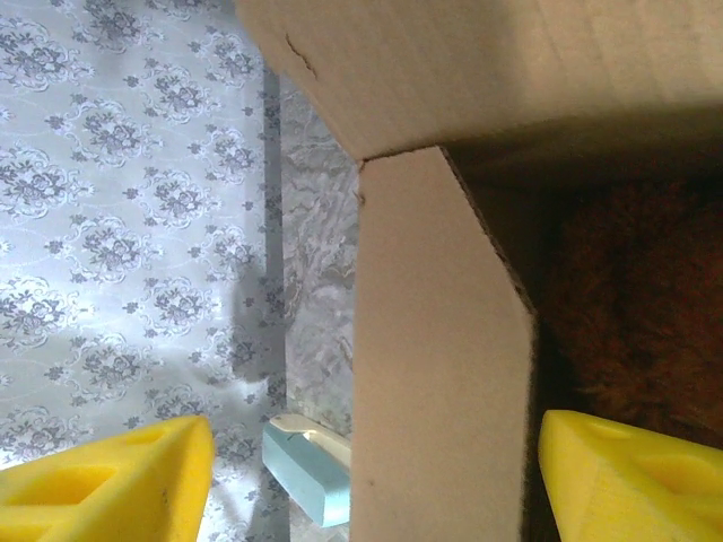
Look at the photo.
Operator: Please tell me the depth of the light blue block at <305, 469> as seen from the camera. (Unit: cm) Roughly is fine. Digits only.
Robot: 36
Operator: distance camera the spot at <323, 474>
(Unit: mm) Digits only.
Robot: 345
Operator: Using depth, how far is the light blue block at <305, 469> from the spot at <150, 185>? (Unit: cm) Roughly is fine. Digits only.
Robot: 33
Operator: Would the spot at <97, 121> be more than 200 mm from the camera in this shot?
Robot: yes
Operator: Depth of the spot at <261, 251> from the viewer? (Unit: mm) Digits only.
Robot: 549
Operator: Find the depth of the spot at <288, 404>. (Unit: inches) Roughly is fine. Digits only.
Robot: 19
